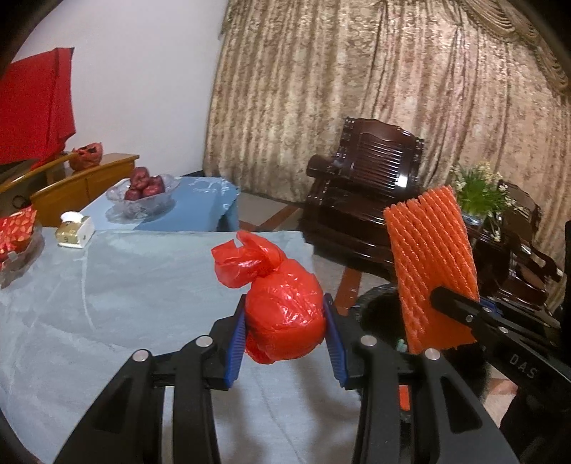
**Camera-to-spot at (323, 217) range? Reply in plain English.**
Around 1.34 meters.

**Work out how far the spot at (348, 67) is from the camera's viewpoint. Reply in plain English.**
The depth is 1.43 meters.

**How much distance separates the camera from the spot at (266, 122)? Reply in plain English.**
Looks like 1.97 meters.

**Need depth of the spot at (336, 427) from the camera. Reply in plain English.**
Approximately 0.20 meters.

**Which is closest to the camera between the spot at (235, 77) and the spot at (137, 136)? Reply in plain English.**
The spot at (137, 136).

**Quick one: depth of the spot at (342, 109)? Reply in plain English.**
Looks like 1.65 meters.

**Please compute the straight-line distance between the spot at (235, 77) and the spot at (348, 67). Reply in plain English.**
Roughly 1.18 meters.

